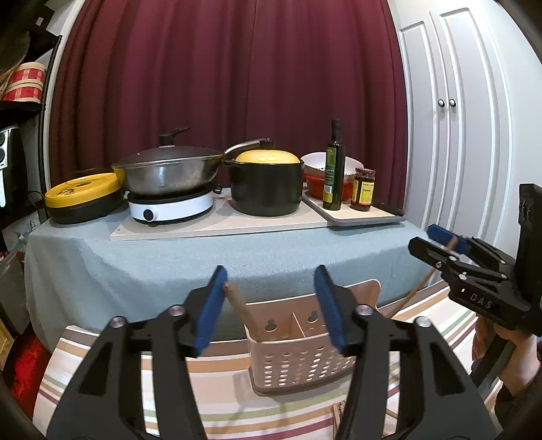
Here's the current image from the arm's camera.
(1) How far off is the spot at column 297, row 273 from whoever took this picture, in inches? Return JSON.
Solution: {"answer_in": 17.1}
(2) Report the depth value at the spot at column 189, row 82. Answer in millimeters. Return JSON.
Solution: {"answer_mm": 703}
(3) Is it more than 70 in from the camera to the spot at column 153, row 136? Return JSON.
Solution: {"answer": false}
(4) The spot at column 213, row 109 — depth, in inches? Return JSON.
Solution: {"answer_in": 31.0}
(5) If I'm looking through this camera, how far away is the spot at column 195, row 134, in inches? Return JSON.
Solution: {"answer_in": 31.6}
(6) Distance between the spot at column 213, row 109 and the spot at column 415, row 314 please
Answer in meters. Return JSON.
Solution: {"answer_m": 0.994}
